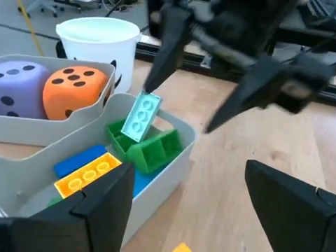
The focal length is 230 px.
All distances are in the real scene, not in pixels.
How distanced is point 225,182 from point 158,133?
4.58 inches

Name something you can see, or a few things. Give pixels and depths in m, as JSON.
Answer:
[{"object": "block bin", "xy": [173, 168], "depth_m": 0.238}]

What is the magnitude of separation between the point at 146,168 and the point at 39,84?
212 mm

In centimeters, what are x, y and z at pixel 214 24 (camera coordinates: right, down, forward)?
(4.2, -9.2, 20.6)

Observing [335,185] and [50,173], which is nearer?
[50,173]

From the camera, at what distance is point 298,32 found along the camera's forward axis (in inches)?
29.34

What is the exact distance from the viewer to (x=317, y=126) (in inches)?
17.14

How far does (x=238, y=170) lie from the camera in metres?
0.335

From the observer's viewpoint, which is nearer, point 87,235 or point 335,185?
point 87,235

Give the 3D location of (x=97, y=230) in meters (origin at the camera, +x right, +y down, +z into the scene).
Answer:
(-0.020, 0.030, 0.065)

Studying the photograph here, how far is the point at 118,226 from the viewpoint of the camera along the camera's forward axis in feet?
0.270

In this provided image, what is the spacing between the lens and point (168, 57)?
203 millimetres

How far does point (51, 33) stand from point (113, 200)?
11.666ft

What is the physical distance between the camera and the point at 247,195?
0.993 ft

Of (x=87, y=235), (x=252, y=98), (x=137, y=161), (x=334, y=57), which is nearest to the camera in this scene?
(x=87, y=235)

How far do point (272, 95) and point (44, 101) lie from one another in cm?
29.6

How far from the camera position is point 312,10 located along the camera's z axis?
0.766 meters

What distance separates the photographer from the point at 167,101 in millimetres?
463
